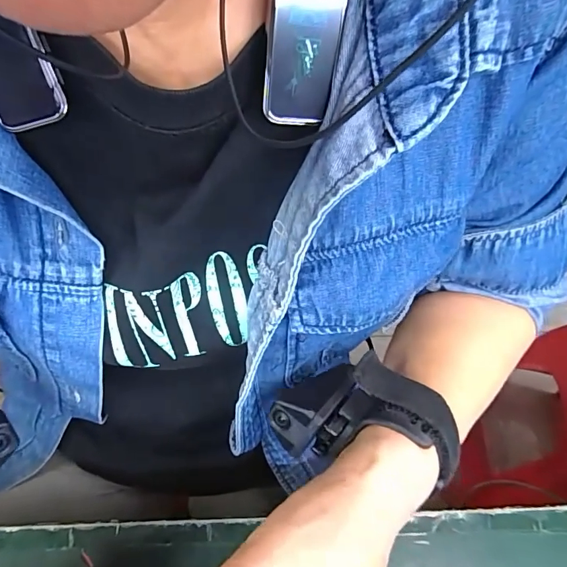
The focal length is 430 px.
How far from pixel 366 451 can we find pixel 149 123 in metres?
0.170

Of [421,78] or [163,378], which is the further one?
[163,378]

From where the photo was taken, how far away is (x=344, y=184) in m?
0.147

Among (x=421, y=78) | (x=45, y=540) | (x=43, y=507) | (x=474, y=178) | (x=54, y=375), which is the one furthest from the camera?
(x=43, y=507)

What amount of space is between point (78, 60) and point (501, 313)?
284mm

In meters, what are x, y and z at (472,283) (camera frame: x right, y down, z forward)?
(0.121, 0.000, 0.293)

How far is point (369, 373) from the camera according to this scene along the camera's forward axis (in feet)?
0.757

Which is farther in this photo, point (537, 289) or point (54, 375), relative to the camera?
point (537, 289)

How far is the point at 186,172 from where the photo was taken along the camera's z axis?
0.181 meters

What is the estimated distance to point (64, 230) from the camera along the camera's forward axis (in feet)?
0.619

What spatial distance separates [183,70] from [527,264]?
0.752ft

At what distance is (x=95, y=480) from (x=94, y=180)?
0.349 m

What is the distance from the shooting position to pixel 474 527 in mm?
296

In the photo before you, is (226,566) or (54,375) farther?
(54,375)

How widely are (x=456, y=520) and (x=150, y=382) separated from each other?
22.2cm

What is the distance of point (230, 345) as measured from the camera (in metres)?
0.240

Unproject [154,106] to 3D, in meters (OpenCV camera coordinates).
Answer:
(-0.048, -0.066, 0.155)

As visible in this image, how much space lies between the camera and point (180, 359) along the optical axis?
240mm

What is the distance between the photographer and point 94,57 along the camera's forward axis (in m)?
0.145

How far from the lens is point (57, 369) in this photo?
222 mm

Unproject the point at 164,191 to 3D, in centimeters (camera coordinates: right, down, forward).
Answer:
(-5.3, -4.1, 18.7)

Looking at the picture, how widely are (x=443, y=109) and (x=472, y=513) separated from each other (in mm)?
271

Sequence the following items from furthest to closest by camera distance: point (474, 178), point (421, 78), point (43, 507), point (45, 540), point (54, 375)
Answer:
point (43, 507), point (45, 540), point (54, 375), point (474, 178), point (421, 78)
